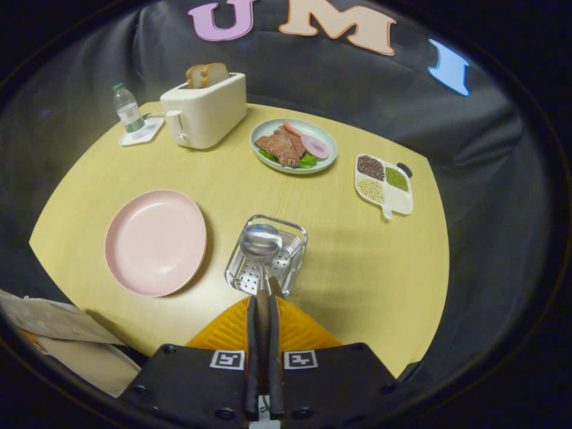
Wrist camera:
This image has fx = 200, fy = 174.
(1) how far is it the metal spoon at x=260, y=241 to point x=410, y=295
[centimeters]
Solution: 34.0
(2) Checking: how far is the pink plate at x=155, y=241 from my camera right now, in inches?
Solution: 11.4
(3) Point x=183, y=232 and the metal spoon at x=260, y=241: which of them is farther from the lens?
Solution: point x=183, y=232
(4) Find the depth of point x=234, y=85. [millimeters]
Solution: 343
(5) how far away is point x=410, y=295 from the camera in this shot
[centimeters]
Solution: 30.1
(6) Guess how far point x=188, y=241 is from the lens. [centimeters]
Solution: 29.6
